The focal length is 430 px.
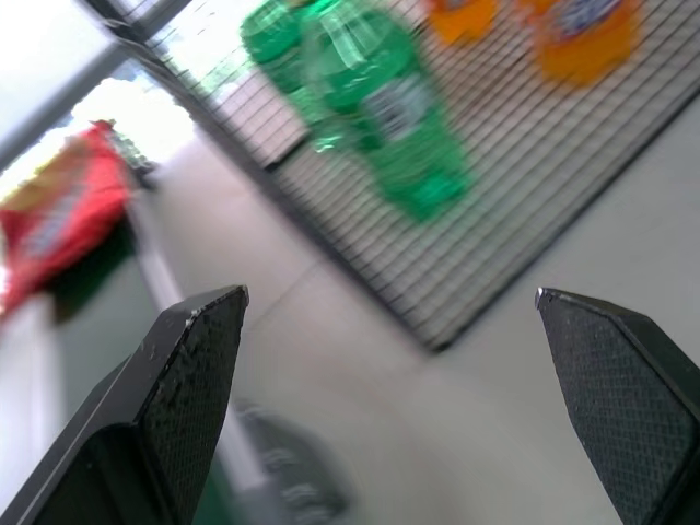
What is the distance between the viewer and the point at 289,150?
418mm

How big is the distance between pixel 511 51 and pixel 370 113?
0.207 meters

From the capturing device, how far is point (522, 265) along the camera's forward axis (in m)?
0.234

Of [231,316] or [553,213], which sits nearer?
[231,316]

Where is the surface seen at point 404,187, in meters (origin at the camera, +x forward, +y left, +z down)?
(0.268, -0.033, -0.048)

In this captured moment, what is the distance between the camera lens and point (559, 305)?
9.5 centimetres

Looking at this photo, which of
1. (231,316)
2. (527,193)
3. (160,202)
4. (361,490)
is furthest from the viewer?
(160,202)

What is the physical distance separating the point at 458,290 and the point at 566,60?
0.559 ft

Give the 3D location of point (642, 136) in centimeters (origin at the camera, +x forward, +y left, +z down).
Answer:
(24.7, -16.9, -7.4)

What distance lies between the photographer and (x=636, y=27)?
0.272 meters

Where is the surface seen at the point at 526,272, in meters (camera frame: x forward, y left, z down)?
(0.230, -0.094, 0.005)

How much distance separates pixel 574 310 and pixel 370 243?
0.213 m

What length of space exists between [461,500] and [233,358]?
0.137 m

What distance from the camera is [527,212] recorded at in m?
0.253

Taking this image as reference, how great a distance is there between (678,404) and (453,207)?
0.233 meters

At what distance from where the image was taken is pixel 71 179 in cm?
44.8

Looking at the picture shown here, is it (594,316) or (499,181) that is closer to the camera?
(594,316)

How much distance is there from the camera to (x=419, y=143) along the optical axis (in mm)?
242

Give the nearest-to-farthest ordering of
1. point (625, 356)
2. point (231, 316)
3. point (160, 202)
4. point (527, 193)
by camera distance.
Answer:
1. point (625, 356)
2. point (231, 316)
3. point (527, 193)
4. point (160, 202)

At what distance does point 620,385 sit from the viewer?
7.1cm

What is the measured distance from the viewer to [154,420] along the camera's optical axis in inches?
2.34

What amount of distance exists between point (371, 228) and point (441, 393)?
13.3cm

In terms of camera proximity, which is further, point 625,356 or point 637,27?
point 637,27
